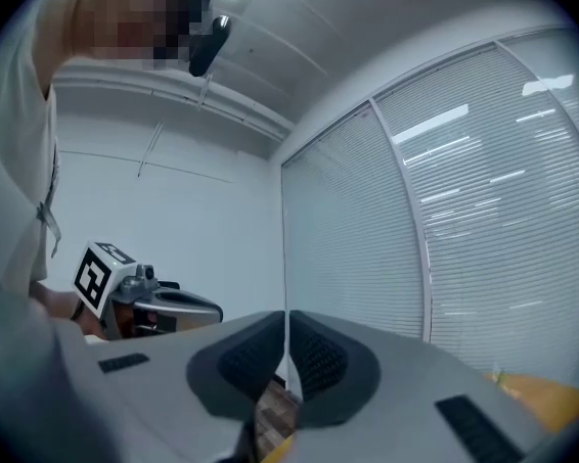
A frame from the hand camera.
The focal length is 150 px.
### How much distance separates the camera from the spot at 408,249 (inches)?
27.0 inches

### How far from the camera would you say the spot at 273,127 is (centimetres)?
155.4 centimetres

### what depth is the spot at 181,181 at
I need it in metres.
1.211 metres

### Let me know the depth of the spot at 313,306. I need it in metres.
1.106 metres

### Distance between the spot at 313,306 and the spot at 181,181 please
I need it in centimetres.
157.6 centimetres

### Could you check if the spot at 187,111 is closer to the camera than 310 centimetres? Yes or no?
yes

